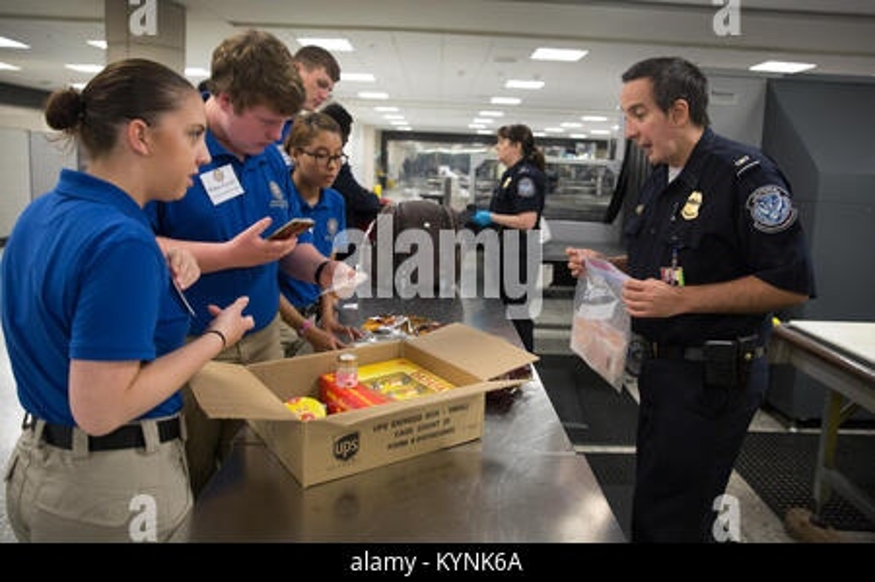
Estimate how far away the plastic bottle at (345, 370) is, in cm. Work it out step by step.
Edges: (345, 353), (347, 387)
True size ~ 7.6 cm
Size in pixels = sqrt((347 - 345)**2 + (387 - 353)**2) = 34 px
Focal length ~ 600 px
Depth = focal length * true size / size in pixels = 600 * 7.6 / 34 = 134.1 cm
